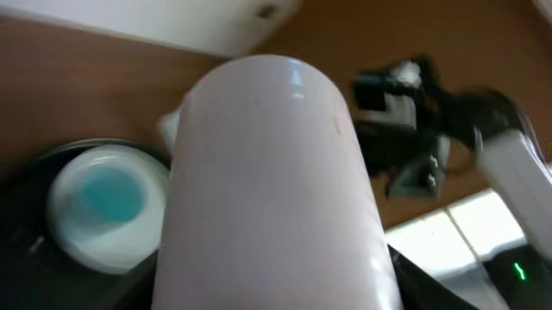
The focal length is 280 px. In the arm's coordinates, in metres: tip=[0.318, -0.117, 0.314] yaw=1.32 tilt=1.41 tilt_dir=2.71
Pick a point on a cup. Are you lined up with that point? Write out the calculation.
Cup: at (268, 189)
Where the gripper would land, going straight down: (273, 254)
Offset right in the image ≈ -0.027 m
Offset up in the image ≈ -0.004 m
Image right, in the arm's axes = (cos(yaw), sin(yaw)) = (cos(1.32), sin(1.32)) = (0.248, 0.969)
Image up, in the arm's axes = (-sin(yaw), cos(yaw)) = (-0.969, 0.248)
Move = offset right × image right + offset up × image up = -0.027 × (0.248, 0.969) + (-0.004) × (-0.969, 0.248) = (-0.003, -0.027) m
New position = tip + move = (0.318, -0.117) + (-0.003, -0.027) = (0.315, -0.144) m
Distance to move = √((-0.003)² + (-0.027)²) = 0.027 m
Lined up (within 0.02 m)? 0.027 ≥ 0.02, so no
